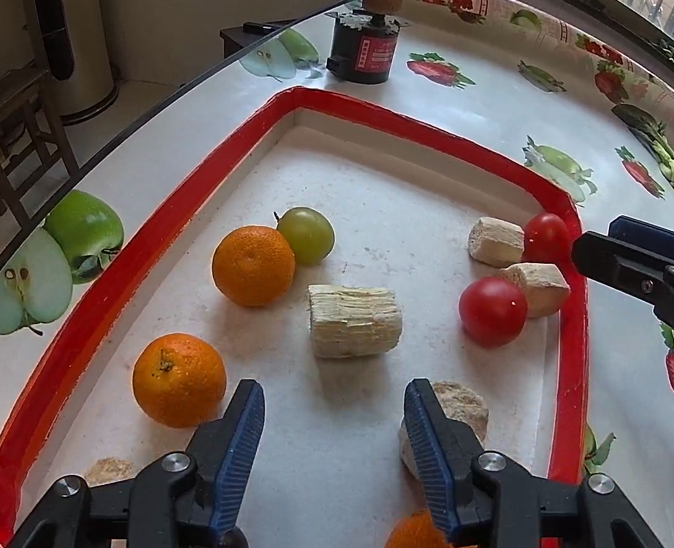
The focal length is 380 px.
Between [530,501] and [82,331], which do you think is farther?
[82,331]

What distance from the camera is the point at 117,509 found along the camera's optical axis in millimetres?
62

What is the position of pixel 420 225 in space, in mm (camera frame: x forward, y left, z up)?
(215, -48, 28)

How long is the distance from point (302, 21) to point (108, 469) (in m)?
0.400

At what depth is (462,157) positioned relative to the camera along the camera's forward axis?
23.4 cm

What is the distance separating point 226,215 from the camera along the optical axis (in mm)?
200

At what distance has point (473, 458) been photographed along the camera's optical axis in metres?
0.077

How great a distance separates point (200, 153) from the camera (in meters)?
0.221

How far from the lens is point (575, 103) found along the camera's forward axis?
16.10 inches

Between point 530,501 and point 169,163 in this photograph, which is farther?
point 169,163

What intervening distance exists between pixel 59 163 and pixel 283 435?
1714 millimetres

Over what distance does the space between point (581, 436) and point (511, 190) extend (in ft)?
0.545

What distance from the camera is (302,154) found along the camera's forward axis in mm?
237

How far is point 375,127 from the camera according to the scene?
241 millimetres

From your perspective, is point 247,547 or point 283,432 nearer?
point 247,547

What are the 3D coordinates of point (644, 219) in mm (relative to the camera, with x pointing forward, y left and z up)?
(278, -298, 57)

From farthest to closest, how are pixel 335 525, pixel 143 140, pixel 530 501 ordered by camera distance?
pixel 143 140
pixel 335 525
pixel 530 501

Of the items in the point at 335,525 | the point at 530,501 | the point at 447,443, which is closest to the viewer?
the point at 530,501

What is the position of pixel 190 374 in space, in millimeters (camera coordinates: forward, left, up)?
(120, 50, -34)

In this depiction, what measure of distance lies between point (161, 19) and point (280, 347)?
1875 millimetres

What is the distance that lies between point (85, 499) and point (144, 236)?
0.118 meters

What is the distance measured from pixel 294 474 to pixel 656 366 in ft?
0.786

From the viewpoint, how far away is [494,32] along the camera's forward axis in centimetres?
46.0
